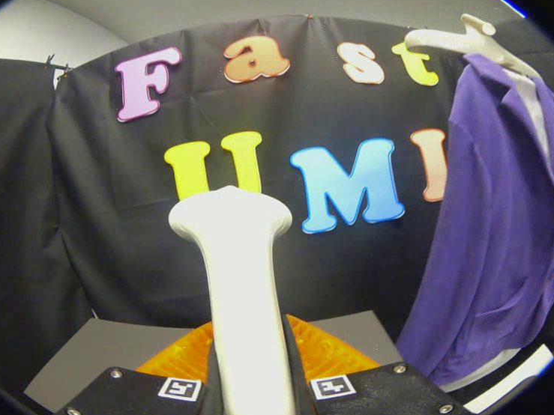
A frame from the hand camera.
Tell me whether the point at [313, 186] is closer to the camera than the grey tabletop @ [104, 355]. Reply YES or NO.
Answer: NO
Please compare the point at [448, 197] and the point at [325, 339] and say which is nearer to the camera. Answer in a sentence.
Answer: The point at [325, 339] is nearer the lens.
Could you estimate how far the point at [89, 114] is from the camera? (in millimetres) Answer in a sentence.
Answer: That's 629 mm.
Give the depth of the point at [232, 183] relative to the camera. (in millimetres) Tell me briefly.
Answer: 739 mm from the camera.
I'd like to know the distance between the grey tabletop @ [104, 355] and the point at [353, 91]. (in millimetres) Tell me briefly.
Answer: 1034 mm
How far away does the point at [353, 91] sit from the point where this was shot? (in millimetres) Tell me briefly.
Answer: 735 mm.
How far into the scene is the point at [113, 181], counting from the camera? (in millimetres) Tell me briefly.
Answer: Approximately 674 mm.
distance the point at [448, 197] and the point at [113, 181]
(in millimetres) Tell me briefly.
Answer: Roughly 863 mm.
